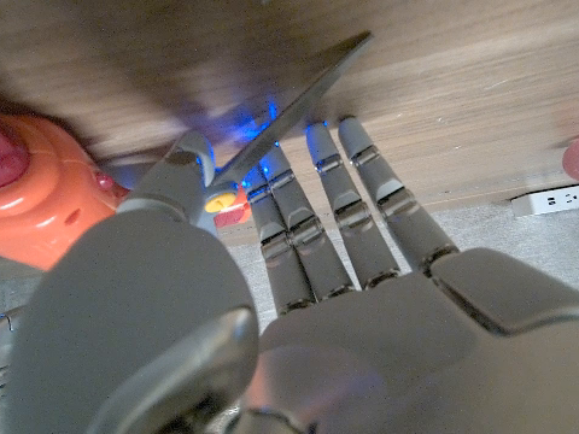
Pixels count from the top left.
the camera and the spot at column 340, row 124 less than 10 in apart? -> yep
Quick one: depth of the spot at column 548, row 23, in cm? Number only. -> 10.1
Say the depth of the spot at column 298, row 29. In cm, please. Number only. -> 9.2
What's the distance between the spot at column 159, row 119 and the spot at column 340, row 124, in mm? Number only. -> 90
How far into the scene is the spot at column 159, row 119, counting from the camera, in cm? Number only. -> 13.2
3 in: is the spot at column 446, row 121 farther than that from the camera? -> yep
